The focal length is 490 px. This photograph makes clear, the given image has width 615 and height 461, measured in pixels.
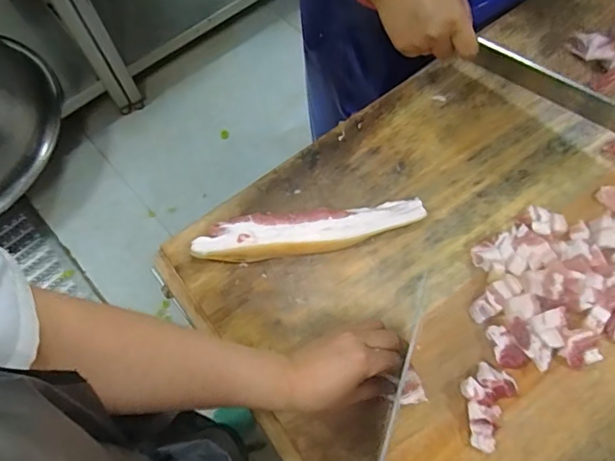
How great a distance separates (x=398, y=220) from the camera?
1.709 ft

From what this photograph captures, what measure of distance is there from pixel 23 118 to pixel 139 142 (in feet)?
1.090

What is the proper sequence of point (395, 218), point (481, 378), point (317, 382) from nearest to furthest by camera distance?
point (317, 382) < point (481, 378) < point (395, 218)

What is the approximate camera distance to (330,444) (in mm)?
455

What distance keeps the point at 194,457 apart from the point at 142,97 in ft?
4.570

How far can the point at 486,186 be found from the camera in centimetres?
56.0

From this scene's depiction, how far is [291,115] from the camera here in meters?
1.522

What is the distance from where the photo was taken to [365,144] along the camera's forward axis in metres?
0.590

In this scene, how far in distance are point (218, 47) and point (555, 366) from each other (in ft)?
5.190

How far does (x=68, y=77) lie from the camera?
1.465 metres

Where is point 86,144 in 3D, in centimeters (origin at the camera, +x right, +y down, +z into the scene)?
(-70.3, -27.3, 154.3)

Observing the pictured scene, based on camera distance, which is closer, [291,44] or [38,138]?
[38,138]

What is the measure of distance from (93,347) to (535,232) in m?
0.433

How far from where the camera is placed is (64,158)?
1535mm

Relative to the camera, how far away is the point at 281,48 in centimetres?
163.0

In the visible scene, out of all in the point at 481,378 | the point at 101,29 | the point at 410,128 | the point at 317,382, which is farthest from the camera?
the point at 101,29

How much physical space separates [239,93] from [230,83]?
0.065 meters

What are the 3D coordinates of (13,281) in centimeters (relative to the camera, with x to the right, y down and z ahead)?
(-18.3, 3.2, 30.2)

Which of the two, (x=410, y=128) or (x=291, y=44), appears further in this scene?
(x=291, y=44)

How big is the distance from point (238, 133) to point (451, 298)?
1174 millimetres

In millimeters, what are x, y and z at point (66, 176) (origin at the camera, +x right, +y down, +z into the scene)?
(-756, -170, 1520)

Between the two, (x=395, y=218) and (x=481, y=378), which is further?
(x=395, y=218)

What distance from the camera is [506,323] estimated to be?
486 millimetres
